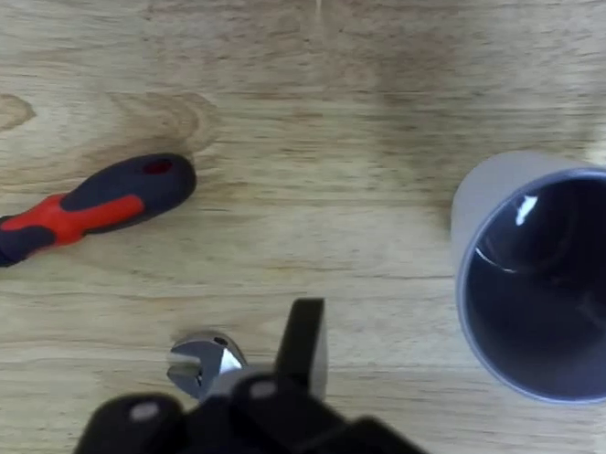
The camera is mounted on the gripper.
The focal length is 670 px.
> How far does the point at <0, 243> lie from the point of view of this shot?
35.3 centimetres
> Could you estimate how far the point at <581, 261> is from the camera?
31.1 centimetres
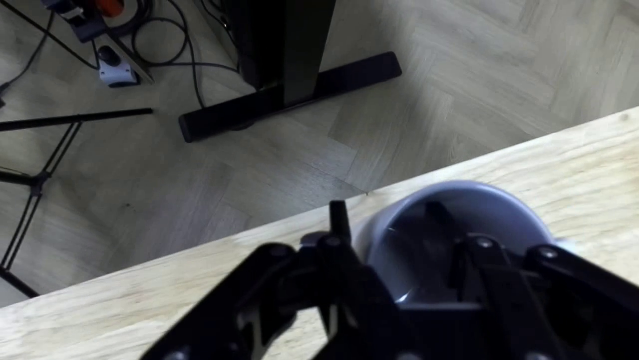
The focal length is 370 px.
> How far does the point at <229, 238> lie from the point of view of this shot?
25.8 centimetres
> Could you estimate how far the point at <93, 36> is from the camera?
72.6 centimetres
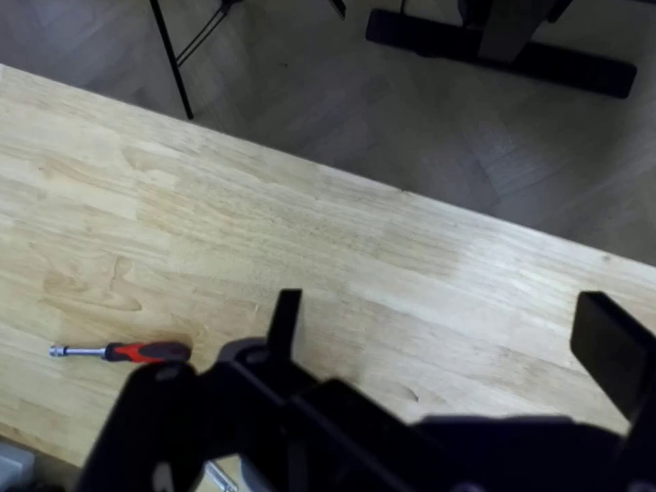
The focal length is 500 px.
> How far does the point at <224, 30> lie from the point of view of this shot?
129.6 centimetres
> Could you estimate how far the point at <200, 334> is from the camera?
64.9 centimetres
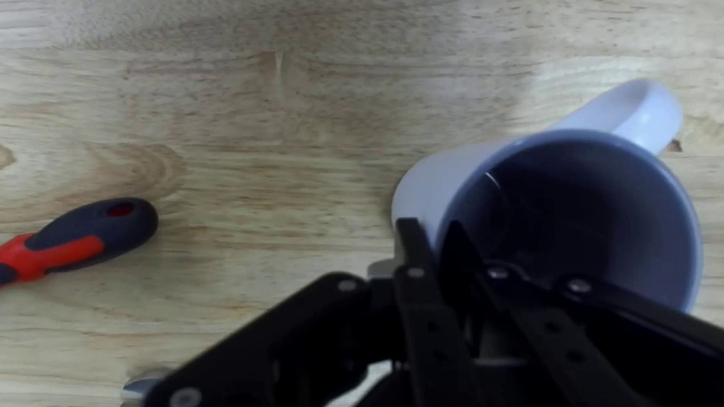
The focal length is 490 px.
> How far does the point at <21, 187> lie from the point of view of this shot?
26.8 centimetres
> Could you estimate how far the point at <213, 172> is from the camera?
27.1 centimetres
